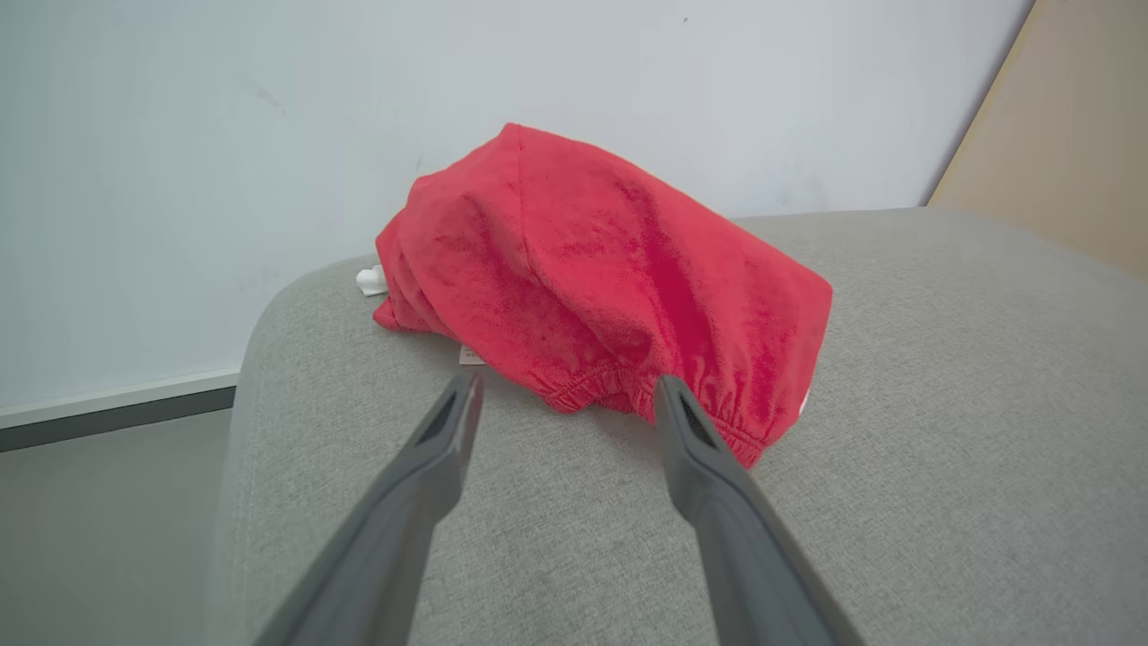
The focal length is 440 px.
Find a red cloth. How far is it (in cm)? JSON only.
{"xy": [560, 261], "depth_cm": 17.9}
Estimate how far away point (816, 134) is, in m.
0.796
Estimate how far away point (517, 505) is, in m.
0.192
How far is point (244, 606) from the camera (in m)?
0.178
